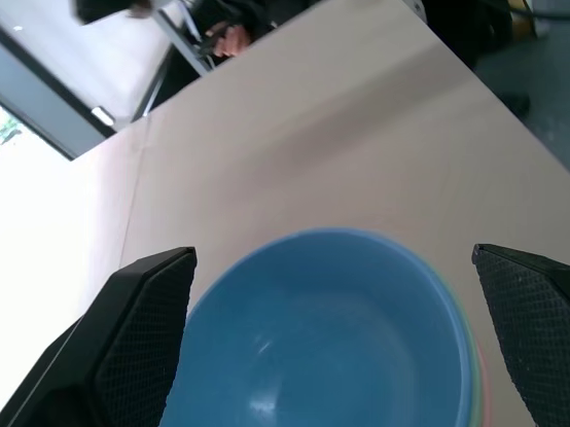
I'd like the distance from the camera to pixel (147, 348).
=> It's about 7.2 cm away.
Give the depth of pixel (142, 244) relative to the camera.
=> Estimated at 44.6 cm.
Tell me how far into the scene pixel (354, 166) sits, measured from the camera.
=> About 33.4 cm from the camera.
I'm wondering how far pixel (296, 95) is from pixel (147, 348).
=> ~41.0 cm
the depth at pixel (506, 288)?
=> 8.6 cm, roughly.
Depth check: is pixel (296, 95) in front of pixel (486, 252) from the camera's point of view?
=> no
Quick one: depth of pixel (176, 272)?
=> 8.9 cm, roughly.
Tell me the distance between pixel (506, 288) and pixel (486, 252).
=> Around 1.2 cm, point to point.
